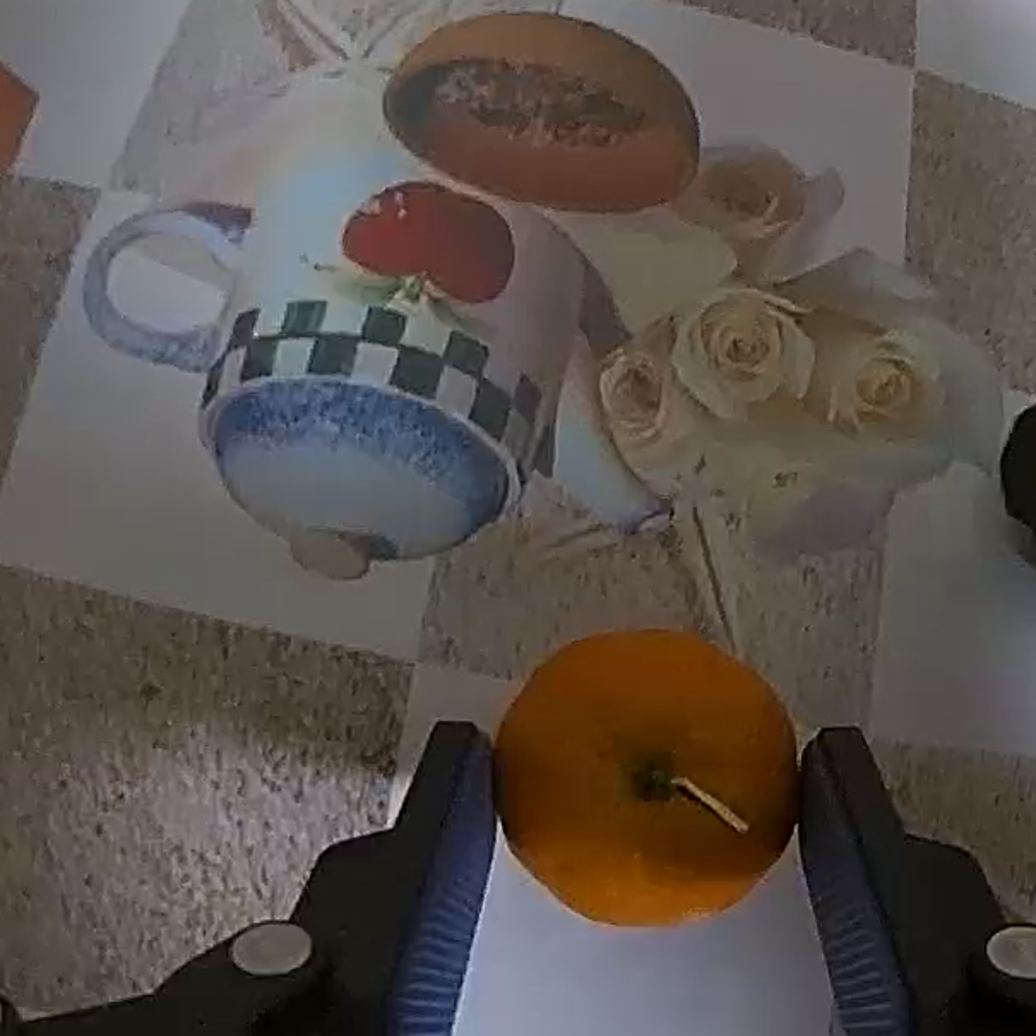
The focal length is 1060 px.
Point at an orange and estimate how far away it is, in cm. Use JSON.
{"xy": [639, 756], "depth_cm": 11.4}
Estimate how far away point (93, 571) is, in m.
0.133
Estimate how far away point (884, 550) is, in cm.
15.6
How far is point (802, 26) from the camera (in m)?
0.182
